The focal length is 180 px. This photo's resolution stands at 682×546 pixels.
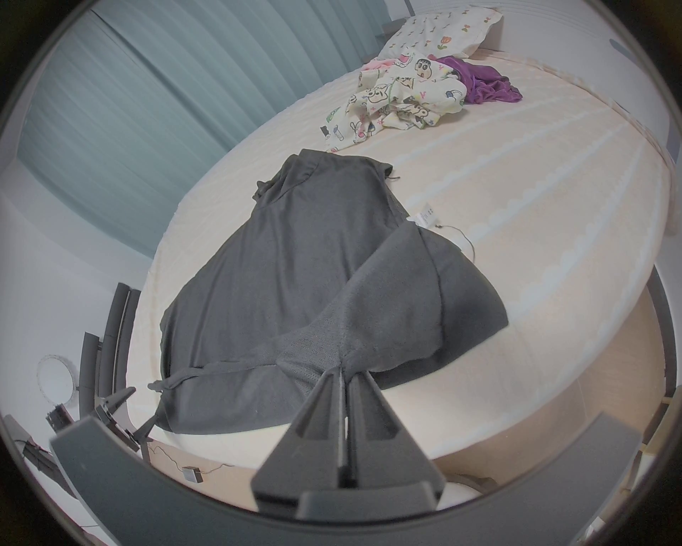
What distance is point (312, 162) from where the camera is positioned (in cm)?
29.6

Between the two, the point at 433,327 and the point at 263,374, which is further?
the point at 263,374

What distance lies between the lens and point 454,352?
0.116m

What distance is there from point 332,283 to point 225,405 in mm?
209

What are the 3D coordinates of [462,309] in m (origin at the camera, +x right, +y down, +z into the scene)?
(0.089, 0.026, 0.117)

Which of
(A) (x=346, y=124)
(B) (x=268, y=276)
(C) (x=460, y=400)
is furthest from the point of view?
(A) (x=346, y=124)

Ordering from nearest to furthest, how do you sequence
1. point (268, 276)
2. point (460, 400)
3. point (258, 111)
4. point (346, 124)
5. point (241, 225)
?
point (460, 400) → point (268, 276) → point (346, 124) → point (241, 225) → point (258, 111)

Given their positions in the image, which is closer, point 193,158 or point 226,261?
point 226,261

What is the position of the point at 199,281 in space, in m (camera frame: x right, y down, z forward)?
(-0.292, 0.017, 0.325)

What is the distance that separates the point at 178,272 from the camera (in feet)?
1.410

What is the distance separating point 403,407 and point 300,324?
122mm

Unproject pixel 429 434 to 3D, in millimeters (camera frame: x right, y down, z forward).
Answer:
(67, 122, 103)

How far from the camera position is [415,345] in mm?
120

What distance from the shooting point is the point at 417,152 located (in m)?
0.228

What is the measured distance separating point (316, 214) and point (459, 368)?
0.238 meters

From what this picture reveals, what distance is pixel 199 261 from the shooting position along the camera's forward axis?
0.382 m

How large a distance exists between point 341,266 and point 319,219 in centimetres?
8.5

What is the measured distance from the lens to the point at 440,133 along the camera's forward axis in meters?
0.228

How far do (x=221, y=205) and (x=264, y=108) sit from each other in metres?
1.221

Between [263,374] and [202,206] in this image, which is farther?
[202,206]

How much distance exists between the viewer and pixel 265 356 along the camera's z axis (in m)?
0.185

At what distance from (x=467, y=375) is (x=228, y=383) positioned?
26.1 cm

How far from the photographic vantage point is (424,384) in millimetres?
121
